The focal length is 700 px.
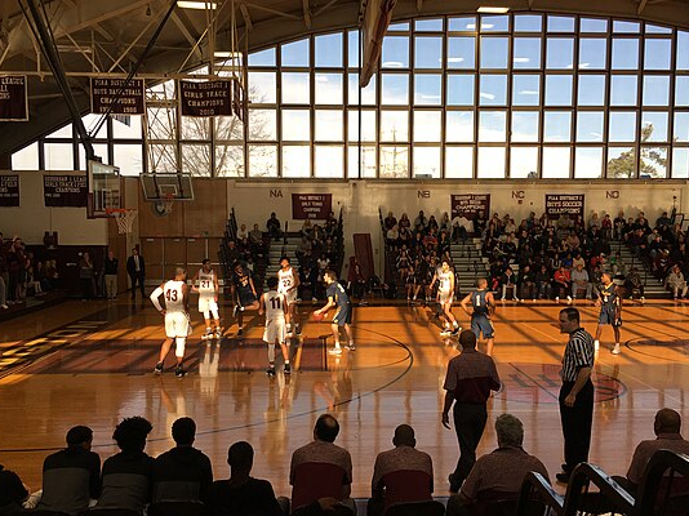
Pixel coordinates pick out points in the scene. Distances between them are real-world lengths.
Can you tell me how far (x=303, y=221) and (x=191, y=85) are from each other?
38.0 ft

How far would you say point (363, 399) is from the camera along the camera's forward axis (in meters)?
10.3

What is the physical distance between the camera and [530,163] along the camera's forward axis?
2835 centimetres

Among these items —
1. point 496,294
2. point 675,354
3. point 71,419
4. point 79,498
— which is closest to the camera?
point 79,498

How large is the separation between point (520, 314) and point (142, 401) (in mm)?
12478

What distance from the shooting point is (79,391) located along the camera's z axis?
10.9 meters

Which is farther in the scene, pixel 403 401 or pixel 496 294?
pixel 496 294

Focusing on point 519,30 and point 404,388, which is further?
point 519,30

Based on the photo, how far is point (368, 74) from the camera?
14.7m

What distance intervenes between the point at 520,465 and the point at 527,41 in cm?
2607

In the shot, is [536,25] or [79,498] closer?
[79,498]

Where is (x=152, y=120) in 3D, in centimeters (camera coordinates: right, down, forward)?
(-748, -536, 2757)

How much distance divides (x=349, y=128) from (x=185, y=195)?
6925mm

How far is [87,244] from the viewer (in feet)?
81.2

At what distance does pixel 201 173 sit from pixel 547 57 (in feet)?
47.5

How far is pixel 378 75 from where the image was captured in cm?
2774

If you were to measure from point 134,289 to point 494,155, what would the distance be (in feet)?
48.5

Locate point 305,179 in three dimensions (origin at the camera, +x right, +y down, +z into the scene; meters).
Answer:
(-1.55, -3.07, 27.77)

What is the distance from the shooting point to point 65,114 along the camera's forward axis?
1038 inches

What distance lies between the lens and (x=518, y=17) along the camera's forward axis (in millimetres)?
27921

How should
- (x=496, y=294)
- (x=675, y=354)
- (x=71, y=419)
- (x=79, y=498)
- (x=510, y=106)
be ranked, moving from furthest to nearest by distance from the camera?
(x=510, y=106) → (x=496, y=294) → (x=675, y=354) → (x=71, y=419) → (x=79, y=498)

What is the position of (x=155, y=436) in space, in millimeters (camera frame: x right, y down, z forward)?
(-2309, 2183, 8564)

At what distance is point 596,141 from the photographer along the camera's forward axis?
92.7ft
